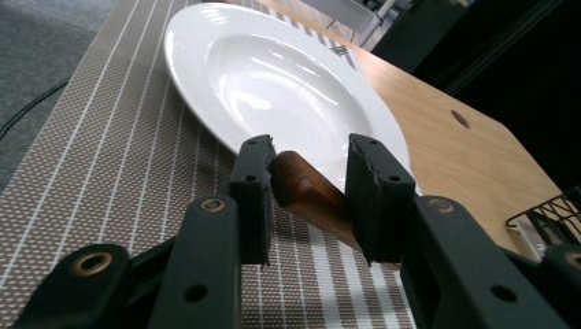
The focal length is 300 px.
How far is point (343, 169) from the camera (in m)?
0.231
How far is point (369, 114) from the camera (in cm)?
28.1
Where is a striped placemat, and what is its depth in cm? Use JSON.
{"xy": [126, 158], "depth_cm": 15.9}
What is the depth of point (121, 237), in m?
0.133
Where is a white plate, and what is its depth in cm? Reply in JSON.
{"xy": [263, 81], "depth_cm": 26.3}
